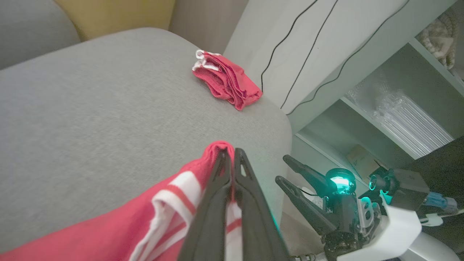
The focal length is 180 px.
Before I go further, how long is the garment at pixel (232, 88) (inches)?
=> Around 6.9 inches
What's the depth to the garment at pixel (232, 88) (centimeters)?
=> Around 38.7 centimeters
